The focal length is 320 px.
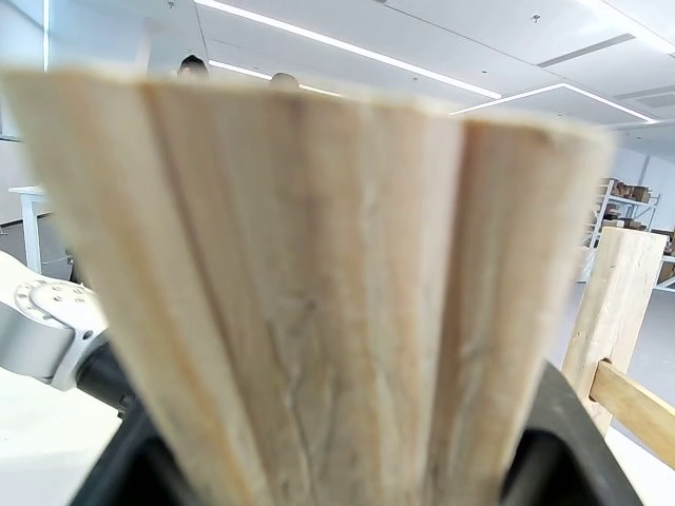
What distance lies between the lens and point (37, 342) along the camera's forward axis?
0.209 meters

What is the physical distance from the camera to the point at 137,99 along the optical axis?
38 mm

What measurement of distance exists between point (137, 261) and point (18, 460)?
0.345 m

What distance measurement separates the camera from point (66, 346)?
8.50 inches

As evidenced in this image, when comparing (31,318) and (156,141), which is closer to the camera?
(156,141)

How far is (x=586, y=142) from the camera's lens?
40 mm

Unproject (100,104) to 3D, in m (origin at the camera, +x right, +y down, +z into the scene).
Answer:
(-0.029, -0.019, 0.037)

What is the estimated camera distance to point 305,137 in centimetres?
4.0

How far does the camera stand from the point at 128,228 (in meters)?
0.043

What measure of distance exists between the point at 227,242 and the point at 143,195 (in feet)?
0.038

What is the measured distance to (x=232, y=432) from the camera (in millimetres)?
53

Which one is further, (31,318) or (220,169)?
(31,318)

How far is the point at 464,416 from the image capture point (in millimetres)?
53

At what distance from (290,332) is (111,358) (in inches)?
9.52

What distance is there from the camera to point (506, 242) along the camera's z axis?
46 millimetres

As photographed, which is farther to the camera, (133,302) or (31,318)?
(31,318)

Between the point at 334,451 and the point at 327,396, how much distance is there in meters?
0.012

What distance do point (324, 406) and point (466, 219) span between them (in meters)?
0.036

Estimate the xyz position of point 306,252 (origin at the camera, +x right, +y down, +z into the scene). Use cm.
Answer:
(-0.6, -0.2, 4.5)

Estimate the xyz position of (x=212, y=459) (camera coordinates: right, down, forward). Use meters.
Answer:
(-0.023, 0.032, 0.054)
